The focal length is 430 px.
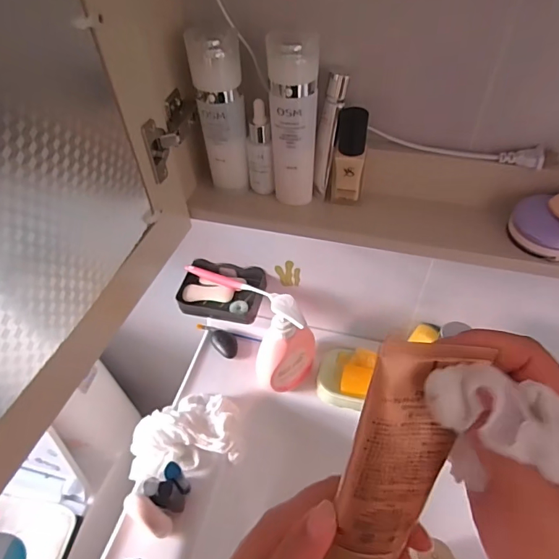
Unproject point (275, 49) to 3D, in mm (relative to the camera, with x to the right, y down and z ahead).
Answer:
(-4, -205, 382)

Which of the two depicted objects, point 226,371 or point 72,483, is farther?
point 72,483

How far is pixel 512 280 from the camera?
2.098ft

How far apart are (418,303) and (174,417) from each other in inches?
16.46

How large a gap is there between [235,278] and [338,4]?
16.51 inches

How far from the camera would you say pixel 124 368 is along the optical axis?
1.10m

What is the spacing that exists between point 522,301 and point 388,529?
1.762 feet

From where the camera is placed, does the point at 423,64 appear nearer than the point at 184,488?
Yes

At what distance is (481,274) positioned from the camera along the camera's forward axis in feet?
2.09

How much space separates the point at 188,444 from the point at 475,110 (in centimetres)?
58.2

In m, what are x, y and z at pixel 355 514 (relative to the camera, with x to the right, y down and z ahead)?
(0.039, 0.119, 0.217)

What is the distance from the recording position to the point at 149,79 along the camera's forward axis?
14.98 inches

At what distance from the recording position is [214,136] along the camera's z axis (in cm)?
45.8

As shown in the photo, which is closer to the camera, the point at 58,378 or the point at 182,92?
the point at 58,378

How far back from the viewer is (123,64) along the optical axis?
0.34 m

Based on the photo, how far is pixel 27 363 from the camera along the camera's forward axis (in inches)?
12.27

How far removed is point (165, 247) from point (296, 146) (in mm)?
173

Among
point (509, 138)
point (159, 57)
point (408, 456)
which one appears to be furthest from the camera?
point (509, 138)

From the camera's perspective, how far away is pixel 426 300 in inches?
25.71

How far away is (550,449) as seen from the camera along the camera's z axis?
17.2cm

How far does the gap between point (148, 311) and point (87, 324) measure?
77.6 cm

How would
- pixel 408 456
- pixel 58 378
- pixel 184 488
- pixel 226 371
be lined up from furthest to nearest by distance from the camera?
1. pixel 226 371
2. pixel 184 488
3. pixel 58 378
4. pixel 408 456

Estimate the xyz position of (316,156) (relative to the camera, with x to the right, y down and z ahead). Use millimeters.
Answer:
(40, -134, 467)
